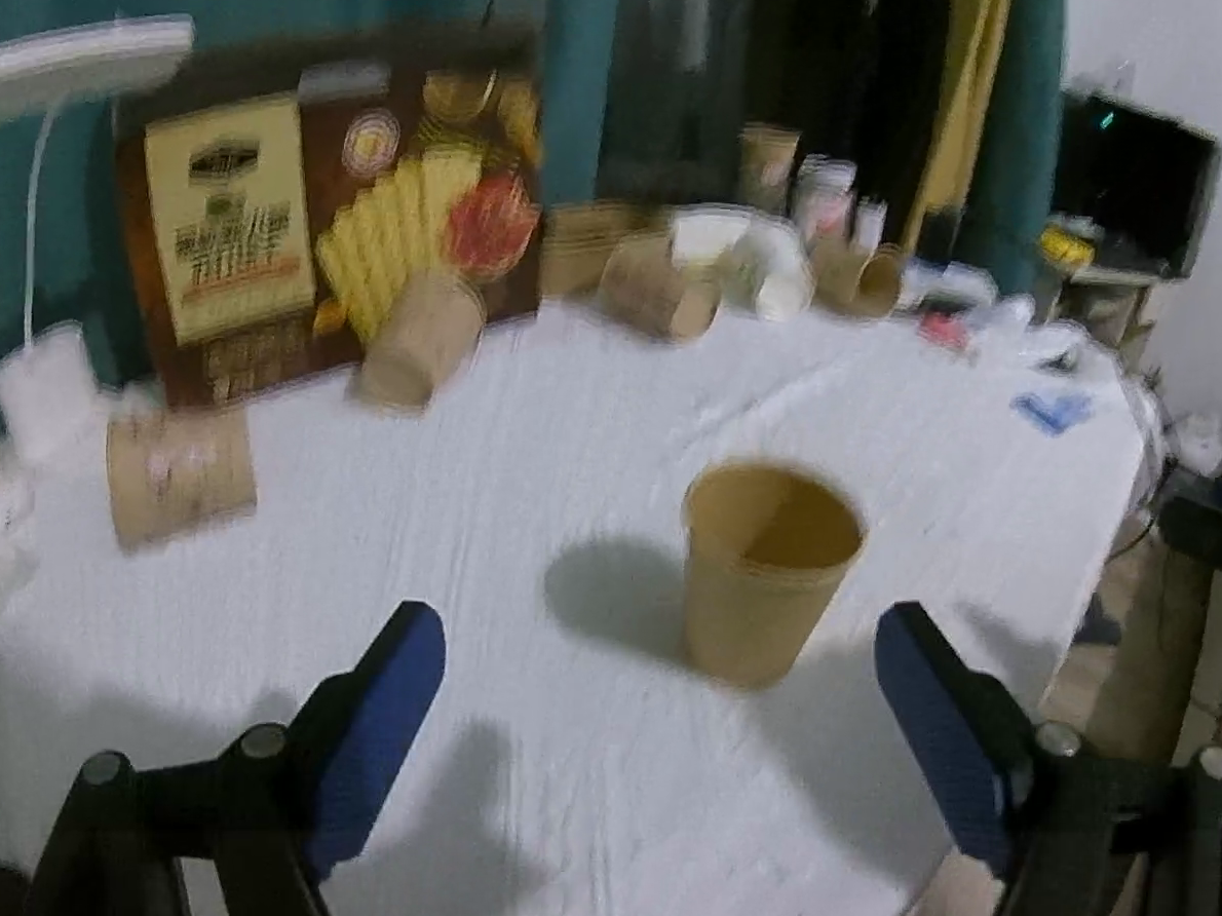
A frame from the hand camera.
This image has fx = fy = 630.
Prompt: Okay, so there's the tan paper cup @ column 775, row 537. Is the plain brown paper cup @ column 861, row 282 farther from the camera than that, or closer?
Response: Farther.

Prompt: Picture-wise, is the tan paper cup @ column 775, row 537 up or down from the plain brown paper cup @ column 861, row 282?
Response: Down.

